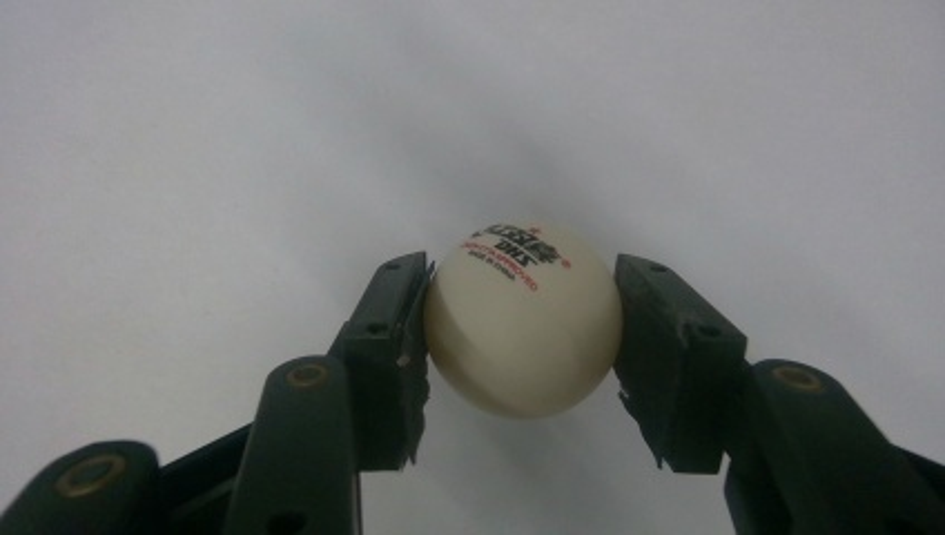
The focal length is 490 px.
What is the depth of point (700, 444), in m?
0.075
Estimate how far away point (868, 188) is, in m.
0.183
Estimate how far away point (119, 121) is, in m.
0.160
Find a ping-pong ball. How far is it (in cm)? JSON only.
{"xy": [522, 319], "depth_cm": 7.3}
